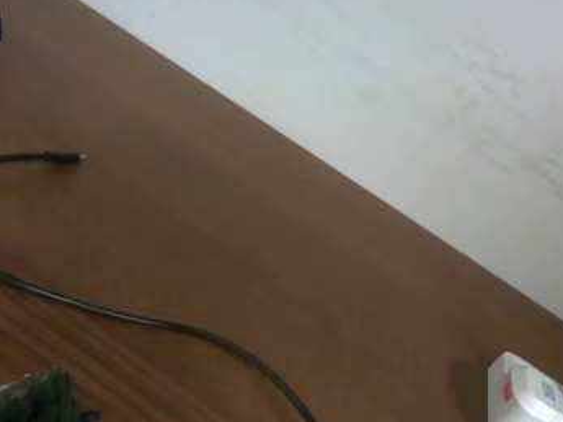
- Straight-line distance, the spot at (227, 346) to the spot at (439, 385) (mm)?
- 177 mm
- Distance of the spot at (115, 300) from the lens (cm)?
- 32.4 cm
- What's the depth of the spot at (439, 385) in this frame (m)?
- 0.401 m
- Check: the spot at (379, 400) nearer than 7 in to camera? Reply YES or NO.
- NO
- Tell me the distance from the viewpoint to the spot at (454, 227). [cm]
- 61.1 cm
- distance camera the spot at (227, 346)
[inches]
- 13.2 in
